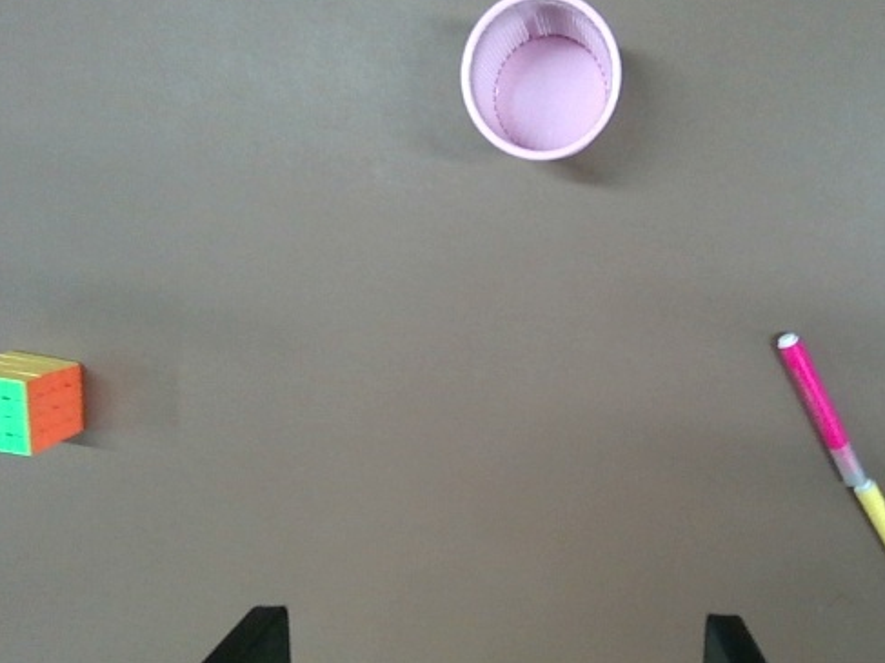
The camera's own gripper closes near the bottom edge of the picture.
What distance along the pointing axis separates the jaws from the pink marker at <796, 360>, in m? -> about 0.357 m
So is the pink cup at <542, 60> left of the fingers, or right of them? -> right
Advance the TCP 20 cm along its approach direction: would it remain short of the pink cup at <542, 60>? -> yes
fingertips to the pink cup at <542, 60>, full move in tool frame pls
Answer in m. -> right by 0.010 m, up by 0.253 m, forward by 0.330 m
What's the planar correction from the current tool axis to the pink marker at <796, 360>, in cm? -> right by 19.6 cm, up by 5.1 cm
